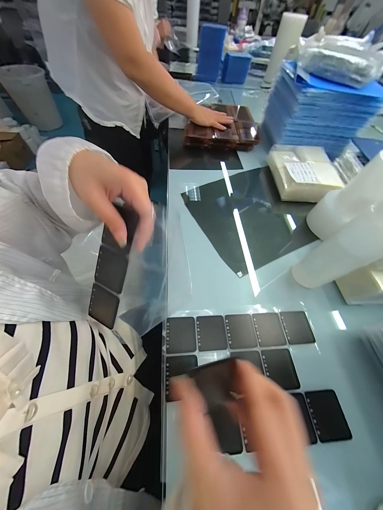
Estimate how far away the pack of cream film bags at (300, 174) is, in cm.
50.4
